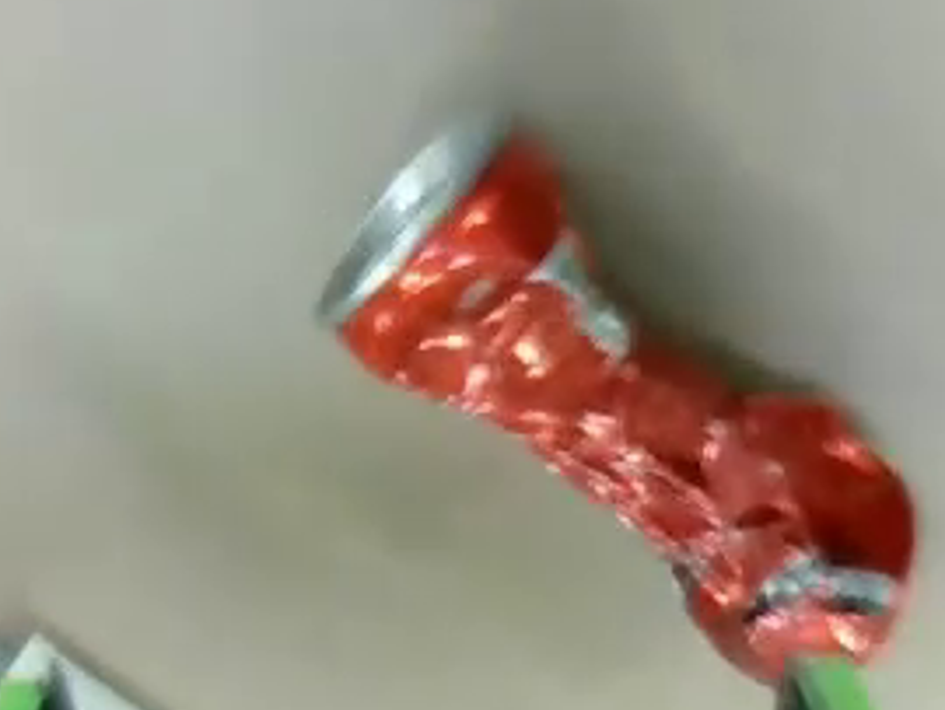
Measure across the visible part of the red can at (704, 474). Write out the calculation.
Actual size: about 12.8 cm
Edge pixels: (382, 197), (888, 633)
Size in the image = sqrt((888 - 382)^2 + (633 - 197)^2) = 668 px
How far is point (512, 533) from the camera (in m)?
0.270
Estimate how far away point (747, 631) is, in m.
0.227
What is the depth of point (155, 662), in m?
0.281
